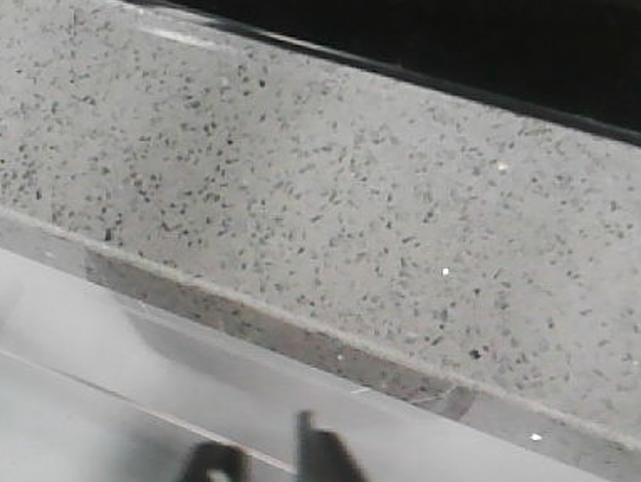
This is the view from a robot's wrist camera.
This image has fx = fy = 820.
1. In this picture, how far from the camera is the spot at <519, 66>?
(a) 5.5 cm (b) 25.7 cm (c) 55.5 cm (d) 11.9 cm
(b)
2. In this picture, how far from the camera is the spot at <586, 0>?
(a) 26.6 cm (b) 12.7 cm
(a)
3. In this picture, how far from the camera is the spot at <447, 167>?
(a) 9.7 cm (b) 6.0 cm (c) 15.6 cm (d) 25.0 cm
(d)
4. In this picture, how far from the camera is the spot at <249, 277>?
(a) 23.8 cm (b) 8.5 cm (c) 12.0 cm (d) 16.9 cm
(a)
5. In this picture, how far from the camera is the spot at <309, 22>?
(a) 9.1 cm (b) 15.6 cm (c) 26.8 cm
(c)
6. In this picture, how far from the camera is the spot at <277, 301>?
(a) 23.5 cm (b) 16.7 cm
(a)
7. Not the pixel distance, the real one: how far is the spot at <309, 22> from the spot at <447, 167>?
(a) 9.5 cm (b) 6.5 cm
(b)
